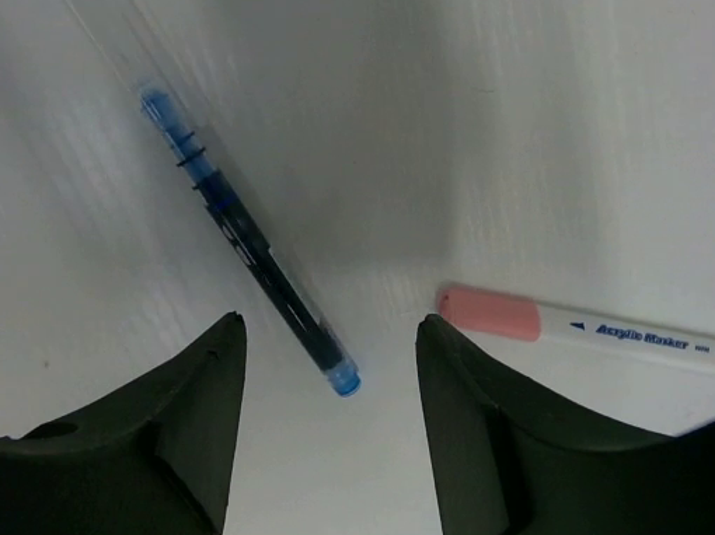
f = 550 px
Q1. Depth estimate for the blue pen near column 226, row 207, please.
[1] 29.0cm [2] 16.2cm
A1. [2]

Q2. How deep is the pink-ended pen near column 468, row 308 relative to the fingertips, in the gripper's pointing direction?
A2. 2.0cm

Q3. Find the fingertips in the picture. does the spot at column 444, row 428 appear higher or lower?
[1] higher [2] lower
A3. [2]

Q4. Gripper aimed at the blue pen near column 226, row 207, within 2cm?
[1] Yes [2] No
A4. [2]

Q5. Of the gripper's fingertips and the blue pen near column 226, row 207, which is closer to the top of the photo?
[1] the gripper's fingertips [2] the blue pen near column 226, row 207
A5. [2]

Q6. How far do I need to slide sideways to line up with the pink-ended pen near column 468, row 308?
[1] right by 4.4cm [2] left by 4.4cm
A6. [1]

